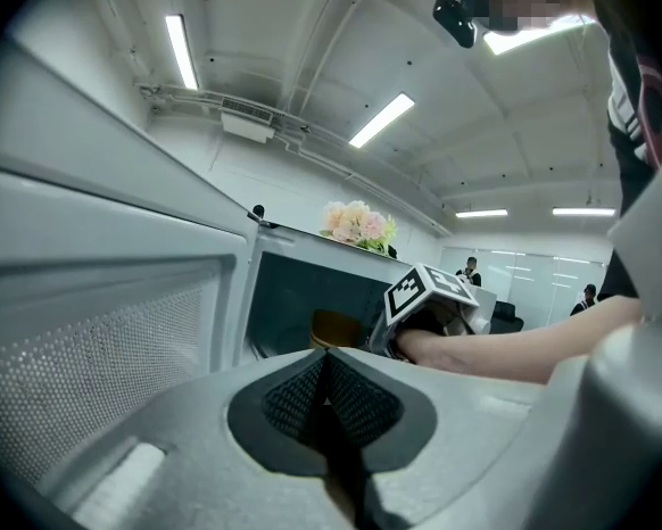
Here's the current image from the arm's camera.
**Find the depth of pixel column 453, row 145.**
The camera is 2553mm from pixel column 453, row 145.

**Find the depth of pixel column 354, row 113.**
The camera is 2558mm from pixel column 354, row 113.

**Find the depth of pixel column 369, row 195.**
The camera is 3981mm from pixel column 369, row 195.

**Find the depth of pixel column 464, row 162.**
The camera is 2837mm from pixel column 464, row 162.

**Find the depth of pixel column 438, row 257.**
The camera is 5095mm from pixel column 438, row 257.

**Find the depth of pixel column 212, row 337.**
The camera is 131mm from pixel column 212, row 337.

